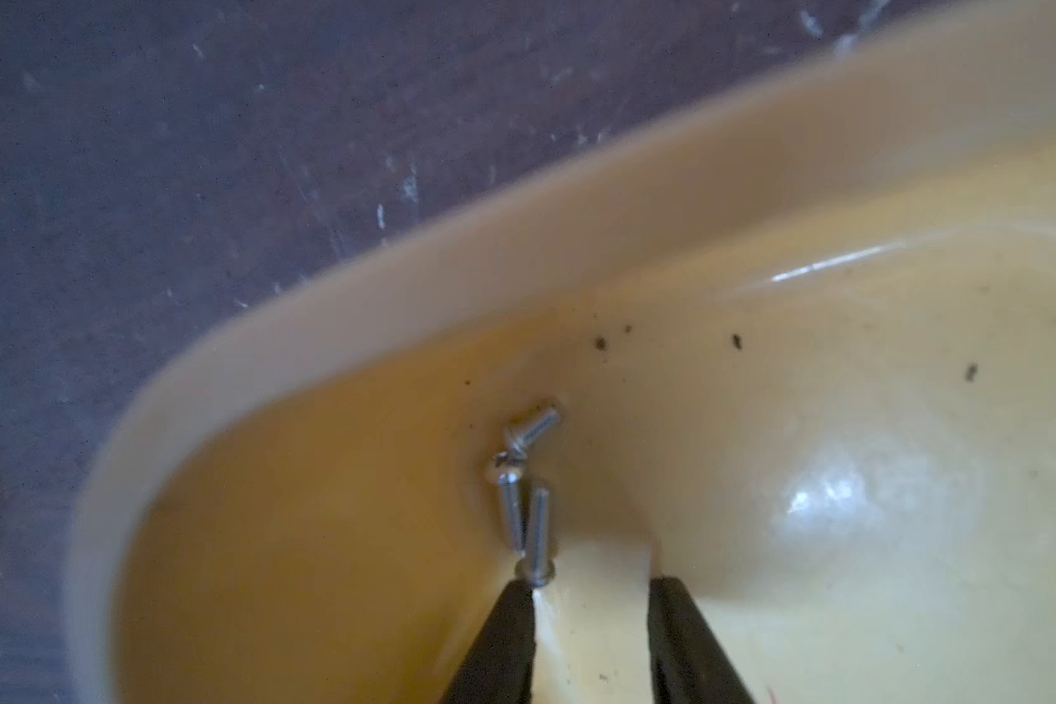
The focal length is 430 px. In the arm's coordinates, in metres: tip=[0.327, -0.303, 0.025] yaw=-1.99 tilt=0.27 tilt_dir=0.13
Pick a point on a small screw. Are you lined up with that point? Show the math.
Small screw: at (535, 568)
Going straight down, the gripper lands at: (588, 578)
Error right in the image ≈ -0.012 m
Error up in the image ≈ 0.001 m
Image right, in the arm's axes = (cos(yaw), sin(yaw)) = (cos(-1.99), sin(-1.99)) = (-0.407, -0.913)
Image up, in the arm's axes = (-sin(yaw), cos(yaw)) = (0.913, -0.407)
Move = error right × image right + error up × image up = -0.012 × (-0.407, -0.913) + 0.001 × (0.913, -0.407) = (0.006, 0.011) m
Goal = tip + move = (0.327, -0.303) + (0.006, 0.011) = (0.333, -0.292) m
Distance to move = √(0.006² + 0.011²) = 0.013 m
Lined up (within 0.02 m)? 0.013 < 0.02, so yes
